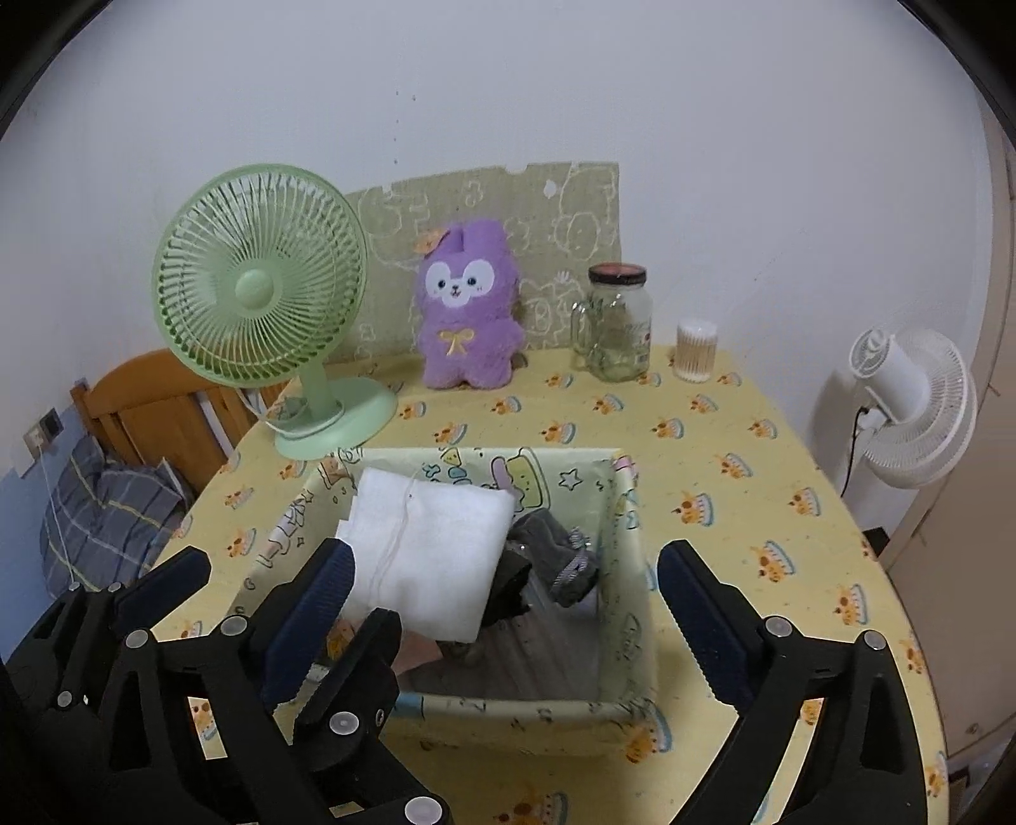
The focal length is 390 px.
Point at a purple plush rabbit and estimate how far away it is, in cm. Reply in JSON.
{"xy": [470, 336], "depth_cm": 46.4}
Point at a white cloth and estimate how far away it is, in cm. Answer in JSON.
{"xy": [425, 542], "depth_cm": 17.2}
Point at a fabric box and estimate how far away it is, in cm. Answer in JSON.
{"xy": [587, 488], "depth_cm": 23.2}
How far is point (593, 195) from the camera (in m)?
0.448
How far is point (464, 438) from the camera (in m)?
0.414
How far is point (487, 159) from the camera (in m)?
0.428
